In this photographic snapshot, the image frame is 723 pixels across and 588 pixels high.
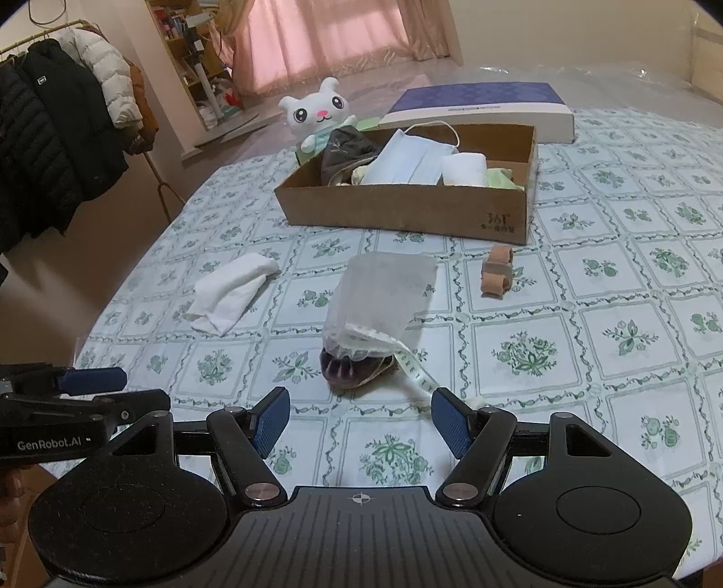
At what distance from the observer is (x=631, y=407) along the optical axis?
18.0cm

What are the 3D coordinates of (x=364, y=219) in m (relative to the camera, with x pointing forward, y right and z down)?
(0.412, 0.006, -0.116)

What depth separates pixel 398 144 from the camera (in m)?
0.456

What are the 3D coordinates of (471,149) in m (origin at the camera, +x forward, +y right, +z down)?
(0.469, 0.176, -0.257)

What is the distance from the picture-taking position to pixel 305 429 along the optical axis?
0.261 m

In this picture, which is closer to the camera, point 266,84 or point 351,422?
point 351,422

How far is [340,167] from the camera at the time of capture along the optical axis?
447 millimetres

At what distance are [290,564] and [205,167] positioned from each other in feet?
6.190

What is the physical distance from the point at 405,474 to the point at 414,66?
6.216 feet

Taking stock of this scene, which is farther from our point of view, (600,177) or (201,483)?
(600,177)

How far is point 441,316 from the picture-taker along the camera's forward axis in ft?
0.973

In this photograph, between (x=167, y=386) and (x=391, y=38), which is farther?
(x=391, y=38)

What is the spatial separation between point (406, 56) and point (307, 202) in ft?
6.109

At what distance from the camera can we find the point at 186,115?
147.6 centimetres

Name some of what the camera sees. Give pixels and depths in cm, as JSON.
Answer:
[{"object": "white plush bunny", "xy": [319, 113], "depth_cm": 54.1}, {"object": "rack", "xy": [159, 179], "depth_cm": 139.4}, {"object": "white cloth", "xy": [231, 290], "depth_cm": 37.7}, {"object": "sheer drawstring pouch", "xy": [380, 299], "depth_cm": 32.6}, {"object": "cardboard box", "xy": [407, 213], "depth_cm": 37.3}]

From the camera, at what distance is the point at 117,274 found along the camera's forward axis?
1.251 metres

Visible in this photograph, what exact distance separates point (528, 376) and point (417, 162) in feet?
1.066

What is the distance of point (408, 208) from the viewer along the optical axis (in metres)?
0.367
